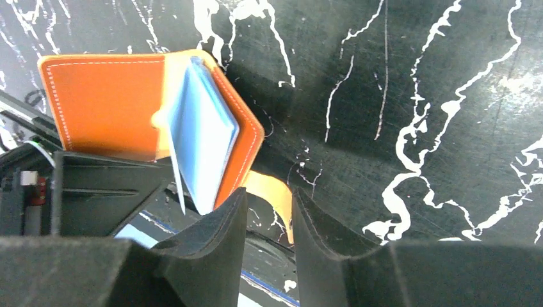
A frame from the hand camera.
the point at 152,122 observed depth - 19 cm.
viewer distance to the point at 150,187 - 21 cm.
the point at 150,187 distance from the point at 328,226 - 16 cm.
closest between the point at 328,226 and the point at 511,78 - The point at 328,226.
